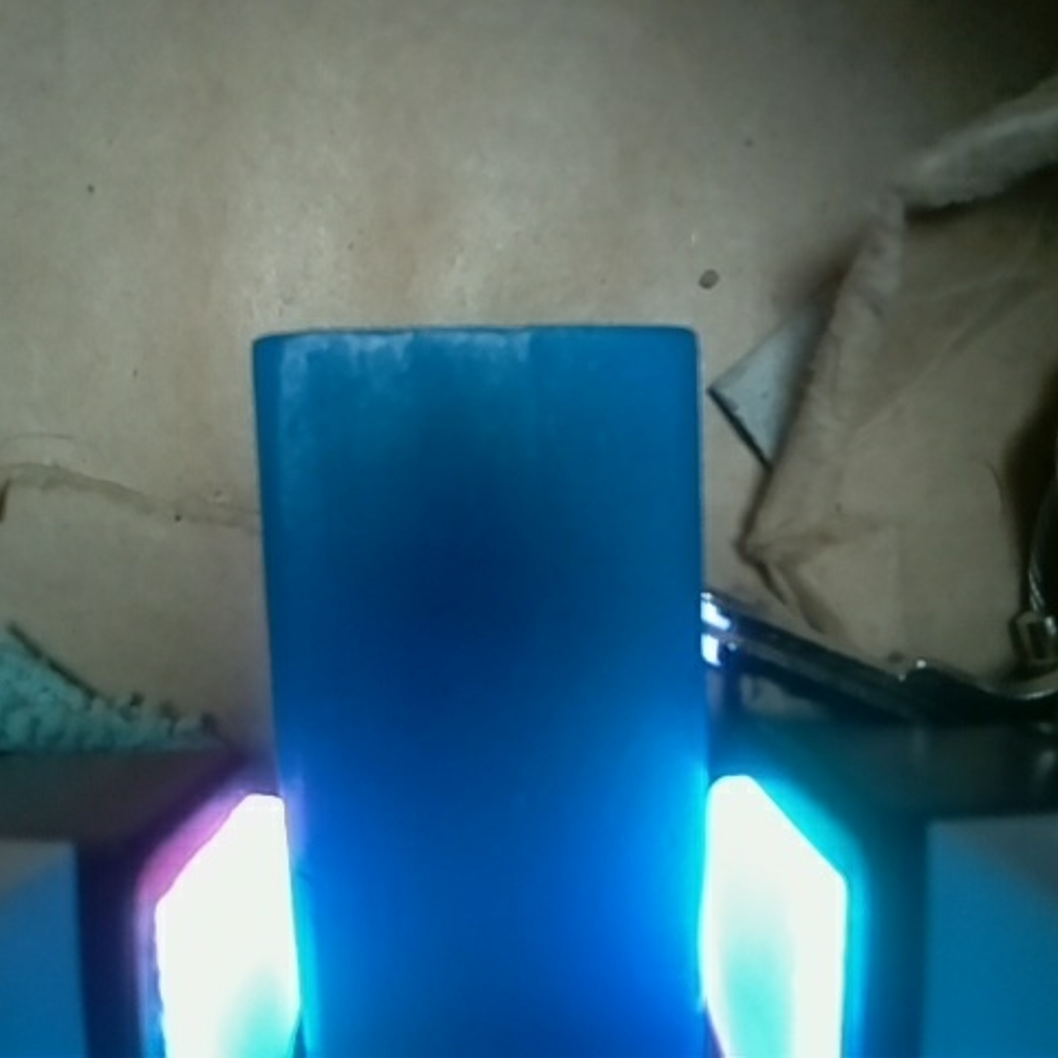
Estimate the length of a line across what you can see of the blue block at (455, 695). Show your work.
Real size ≈ 2.9 cm
Edges: (274, 701), (704, 689)
Apparent size = √((704 − 274)² + (701 − 689)²) = 430 px
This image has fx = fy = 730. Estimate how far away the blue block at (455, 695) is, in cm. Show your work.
Distance from the camera = focal length × real size / apparent size = 730 × 2.9 / 430 = 4.9 cm
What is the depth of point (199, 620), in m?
0.062
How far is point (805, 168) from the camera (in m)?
0.060
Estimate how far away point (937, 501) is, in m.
0.061
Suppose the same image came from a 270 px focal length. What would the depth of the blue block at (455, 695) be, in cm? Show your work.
Distance from the camera = focal length × real size / apparent size = 270 × 2.9 / 430 = 1.8 cm
